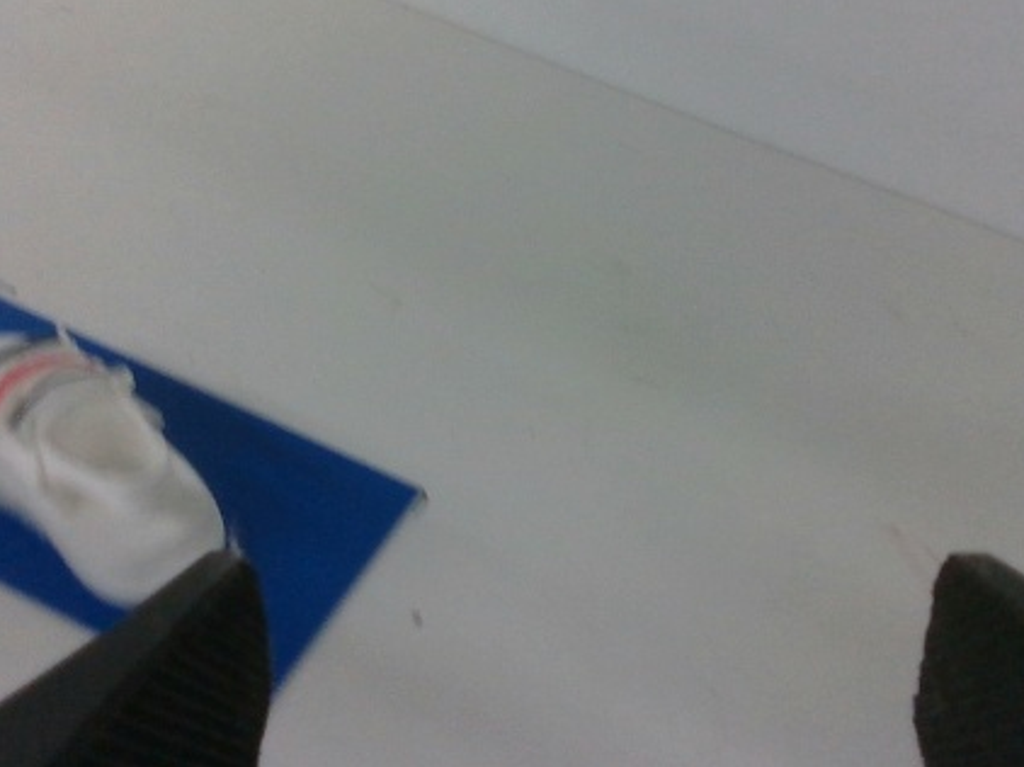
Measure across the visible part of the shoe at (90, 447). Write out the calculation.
True size: about 5.6 cm
Edge pixels: (3, 506), (148, 409)
Size in the image = sqrt((148 - 3)^2 + (506 - 409)^2) = 174 px
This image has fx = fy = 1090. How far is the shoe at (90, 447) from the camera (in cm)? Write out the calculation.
Distance = focal length * true size / size in the image = 1090 * 5.6 / 174 = 35.1 cm
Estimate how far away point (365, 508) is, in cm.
40.6
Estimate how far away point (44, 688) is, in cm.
8.5
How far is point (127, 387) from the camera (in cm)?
37.8
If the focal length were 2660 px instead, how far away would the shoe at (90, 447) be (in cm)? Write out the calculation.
Distance = focal length * true size / size in the image = 2660 * 5.6 / 174 = 85.6 cm
